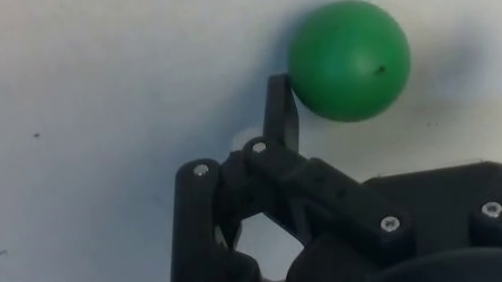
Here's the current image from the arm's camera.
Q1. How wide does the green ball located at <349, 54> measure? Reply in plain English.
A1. 4.1 cm or so.

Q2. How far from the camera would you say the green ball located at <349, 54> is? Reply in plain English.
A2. It's about 21.8 cm away.

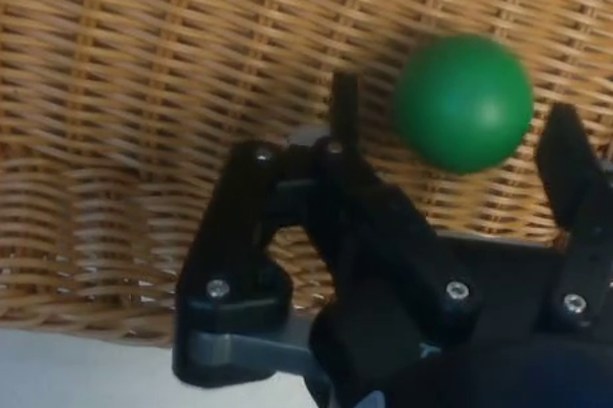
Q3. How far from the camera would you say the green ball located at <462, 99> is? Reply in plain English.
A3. It's about 22.0 cm away.

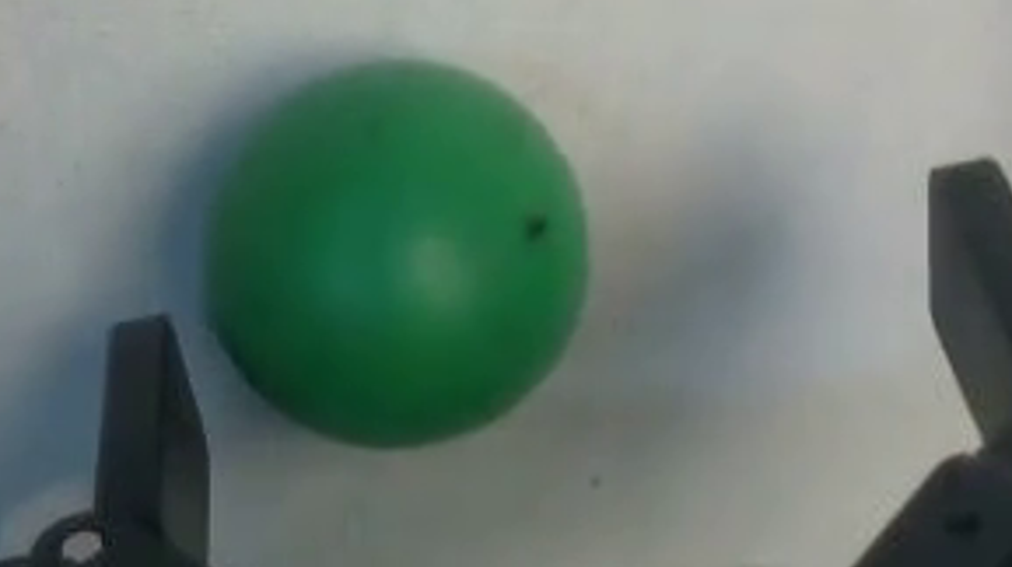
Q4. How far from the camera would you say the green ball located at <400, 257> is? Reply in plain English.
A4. It's about 22.6 cm away.

